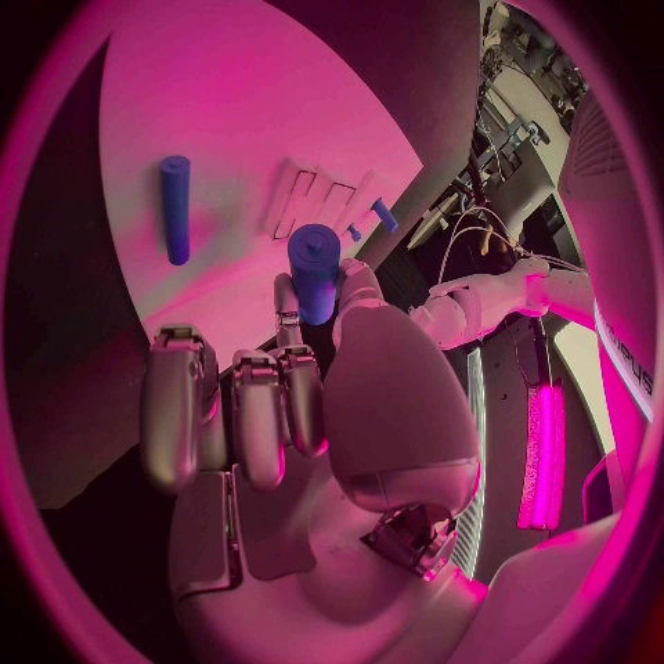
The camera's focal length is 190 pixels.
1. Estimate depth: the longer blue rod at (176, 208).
6 cm
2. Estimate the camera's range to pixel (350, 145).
13 cm
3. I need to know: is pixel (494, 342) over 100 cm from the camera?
Yes
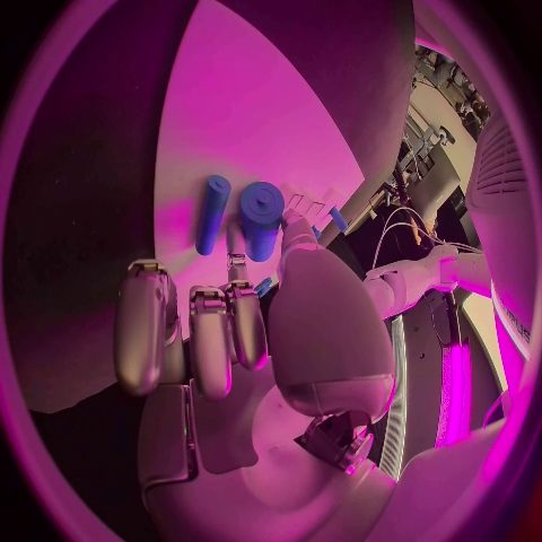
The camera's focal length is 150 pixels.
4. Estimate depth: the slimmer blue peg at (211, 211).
8 cm
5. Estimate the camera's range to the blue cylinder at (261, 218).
11 cm
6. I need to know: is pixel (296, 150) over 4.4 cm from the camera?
Yes
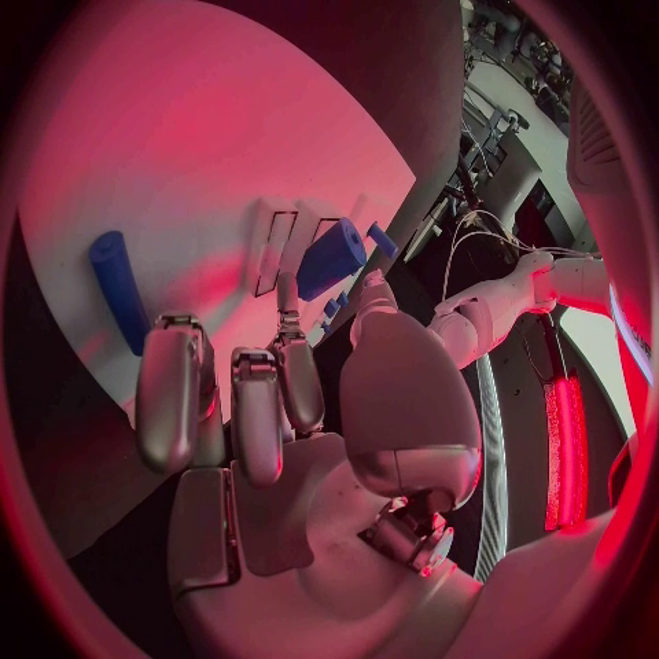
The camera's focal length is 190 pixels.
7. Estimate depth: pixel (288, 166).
9 cm
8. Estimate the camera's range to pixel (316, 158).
10 cm
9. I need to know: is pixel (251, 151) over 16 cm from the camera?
No
